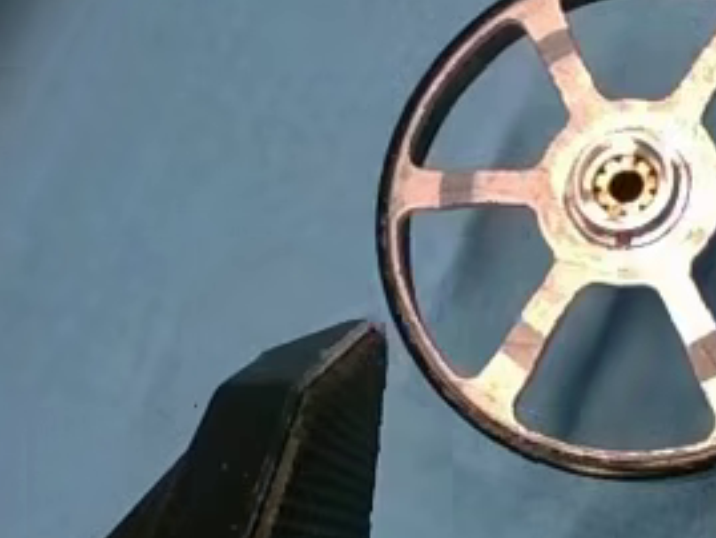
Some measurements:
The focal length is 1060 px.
### Which one is deeper in the image, the surface at <640, 363> or the surface at <485, 270>? Answer in a sentence.
The surface at <485, 270> sits farther back.

### In three-dimensional space, how far apart are the surface at <485, 270> and the surface at <709, 59>? Report lengths in centimetres. Tell me briefly.
6.6 cm

### If you measured from the camera, would the surface at <677, 163> or the surface at <493, 22> be closer? Answer in a sentence.
The surface at <677, 163> is nearer the lens.

### Which of the surface at <709, 59> or the surface at <51, 262> is the shorter distance from the camera? Answer in a sentence.
The surface at <709, 59> is closest.

### Estimate the real-world distance between the surface at <339, 454> and the surface at <493, 22>. Report lengths in centimetres. Tell me briefly.
Roughly 11.6 cm.

### Range to the surface at <339, 454>? Report lengths in centimetres. Tell me briefly.
Approximately 9.0 cm.

